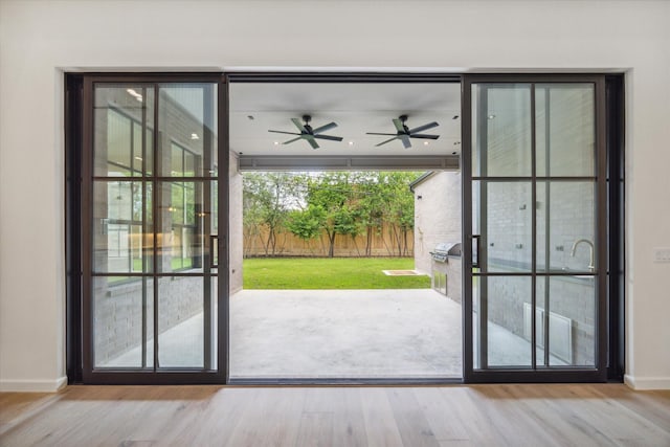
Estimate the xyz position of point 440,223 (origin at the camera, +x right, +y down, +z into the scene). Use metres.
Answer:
(2.65, 0.00, 8.58)

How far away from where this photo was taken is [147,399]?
2316mm

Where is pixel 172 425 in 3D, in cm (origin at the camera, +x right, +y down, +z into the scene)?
(-97, 120, 202)

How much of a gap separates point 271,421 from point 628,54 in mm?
3527

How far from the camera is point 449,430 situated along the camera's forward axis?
1.96 metres

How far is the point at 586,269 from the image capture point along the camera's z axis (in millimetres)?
2576

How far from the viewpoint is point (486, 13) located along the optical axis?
2.46 m

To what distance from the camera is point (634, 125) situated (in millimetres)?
2477

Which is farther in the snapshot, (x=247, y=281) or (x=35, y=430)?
(x=247, y=281)

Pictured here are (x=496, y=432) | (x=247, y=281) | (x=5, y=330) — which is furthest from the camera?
(x=247, y=281)

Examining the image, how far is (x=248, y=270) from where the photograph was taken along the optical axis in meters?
10.9

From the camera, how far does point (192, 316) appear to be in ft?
8.42

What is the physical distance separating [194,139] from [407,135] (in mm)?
3504

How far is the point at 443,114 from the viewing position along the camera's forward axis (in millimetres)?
5004

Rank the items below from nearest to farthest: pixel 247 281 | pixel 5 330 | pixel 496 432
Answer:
pixel 496 432 → pixel 5 330 → pixel 247 281

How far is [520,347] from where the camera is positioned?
257 centimetres

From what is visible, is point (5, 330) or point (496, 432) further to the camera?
point (5, 330)

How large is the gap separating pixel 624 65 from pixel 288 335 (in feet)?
13.1

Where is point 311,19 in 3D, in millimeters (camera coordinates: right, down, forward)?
(-170, -1476, 2461)

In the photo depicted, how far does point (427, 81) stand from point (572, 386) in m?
2.49

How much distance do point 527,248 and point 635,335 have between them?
96cm

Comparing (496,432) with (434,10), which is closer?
(496,432)

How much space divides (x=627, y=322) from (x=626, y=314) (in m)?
0.06
